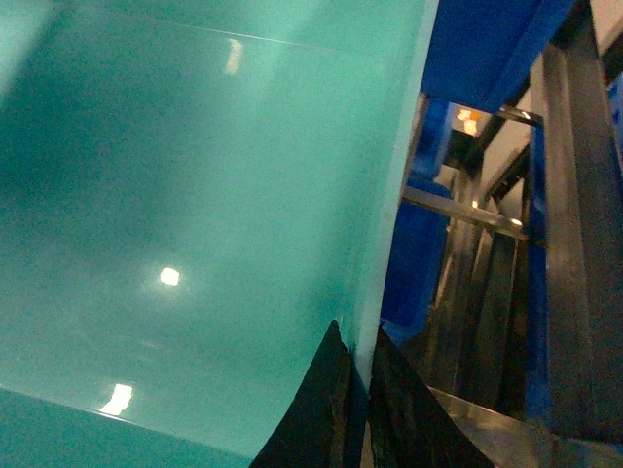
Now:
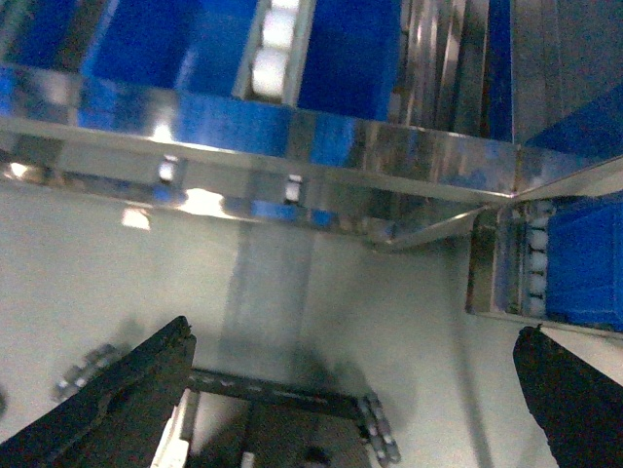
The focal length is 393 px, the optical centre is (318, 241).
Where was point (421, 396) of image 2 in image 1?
out of view
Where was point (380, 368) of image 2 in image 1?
out of view
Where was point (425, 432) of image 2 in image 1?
out of view
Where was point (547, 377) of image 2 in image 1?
on the gripper
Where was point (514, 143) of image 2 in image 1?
[552, 432]
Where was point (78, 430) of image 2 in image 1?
on the gripper
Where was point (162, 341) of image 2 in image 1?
on the gripper
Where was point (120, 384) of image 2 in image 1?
on the gripper
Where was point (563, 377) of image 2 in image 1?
on the gripper
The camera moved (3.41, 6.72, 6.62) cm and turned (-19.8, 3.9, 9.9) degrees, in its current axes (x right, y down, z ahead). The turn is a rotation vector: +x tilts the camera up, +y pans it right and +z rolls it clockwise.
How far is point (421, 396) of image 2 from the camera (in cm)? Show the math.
Match in image 1: out of view, so can't triangulate
Depth ≈ 82.1 cm
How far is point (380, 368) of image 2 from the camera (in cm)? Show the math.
Match in image 1: out of view, so can't triangulate
Depth ≈ 81.8 cm
